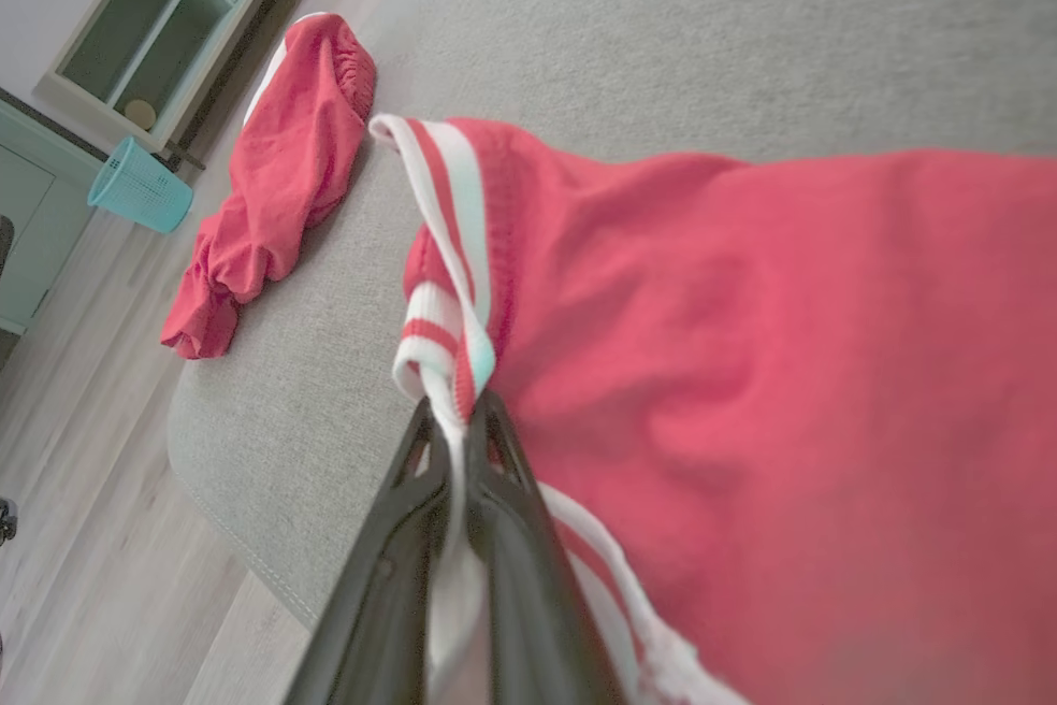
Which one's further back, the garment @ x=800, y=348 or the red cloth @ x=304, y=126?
red cloth

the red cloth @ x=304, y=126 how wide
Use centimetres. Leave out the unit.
6.3

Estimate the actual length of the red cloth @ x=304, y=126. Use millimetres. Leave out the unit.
236

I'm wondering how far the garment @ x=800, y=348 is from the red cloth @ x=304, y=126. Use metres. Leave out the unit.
0.302

